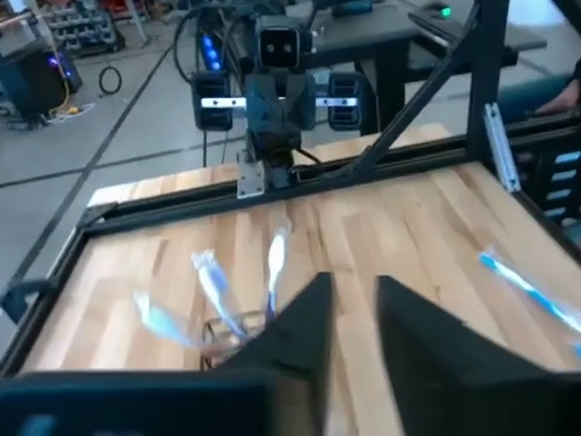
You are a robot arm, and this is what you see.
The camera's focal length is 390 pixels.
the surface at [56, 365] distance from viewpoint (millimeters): 521
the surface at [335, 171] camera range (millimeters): 715
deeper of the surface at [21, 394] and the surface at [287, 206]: surface at [287, 206]
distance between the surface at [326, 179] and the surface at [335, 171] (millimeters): 26
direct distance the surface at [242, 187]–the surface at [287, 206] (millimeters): 87
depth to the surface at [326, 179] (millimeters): 707
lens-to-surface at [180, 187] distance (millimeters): 779
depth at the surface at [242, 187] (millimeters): 710
